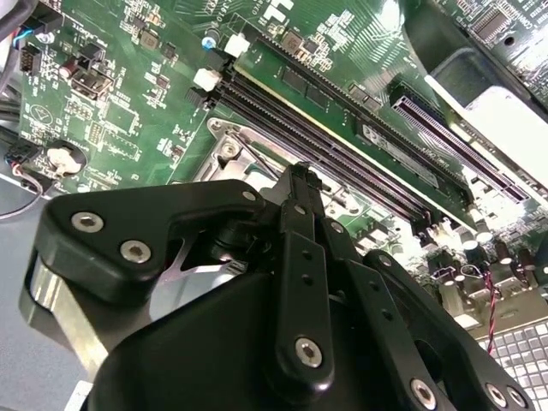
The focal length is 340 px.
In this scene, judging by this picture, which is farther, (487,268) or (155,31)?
(487,268)

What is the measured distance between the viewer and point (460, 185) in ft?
0.576

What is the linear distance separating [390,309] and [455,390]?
0.024 m

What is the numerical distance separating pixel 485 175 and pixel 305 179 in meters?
0.089

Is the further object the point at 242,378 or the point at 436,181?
the point at 436,181

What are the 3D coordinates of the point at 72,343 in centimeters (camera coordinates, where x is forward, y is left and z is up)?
(7.2, 4.3, -3.0)

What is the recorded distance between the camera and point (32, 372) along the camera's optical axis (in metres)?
0.175

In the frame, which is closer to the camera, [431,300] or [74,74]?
[431,300]

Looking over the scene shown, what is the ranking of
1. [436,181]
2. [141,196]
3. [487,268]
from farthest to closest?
[487,268] → [436,181] → [141,196]

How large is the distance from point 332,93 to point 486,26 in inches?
2.48

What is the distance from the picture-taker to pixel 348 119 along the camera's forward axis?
0.479ft

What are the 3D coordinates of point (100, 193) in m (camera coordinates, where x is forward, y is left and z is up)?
(0.082, 0.042, 0.002)

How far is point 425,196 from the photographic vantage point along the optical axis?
148 mm

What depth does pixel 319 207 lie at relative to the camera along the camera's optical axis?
0.137 m

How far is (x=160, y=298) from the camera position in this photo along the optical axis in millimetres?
234

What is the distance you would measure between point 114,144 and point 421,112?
6.48 inches

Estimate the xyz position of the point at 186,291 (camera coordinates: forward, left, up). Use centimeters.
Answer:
(24.6, 6.3, -6.4)

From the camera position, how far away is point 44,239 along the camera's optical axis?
0.227ft

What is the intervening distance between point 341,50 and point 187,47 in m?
0.067

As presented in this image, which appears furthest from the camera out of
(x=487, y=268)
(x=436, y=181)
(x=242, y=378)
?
(x=487, y=268)

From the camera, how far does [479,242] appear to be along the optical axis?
208mm

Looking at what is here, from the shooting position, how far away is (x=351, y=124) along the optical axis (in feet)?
0.475

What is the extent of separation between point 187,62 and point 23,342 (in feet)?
0.560
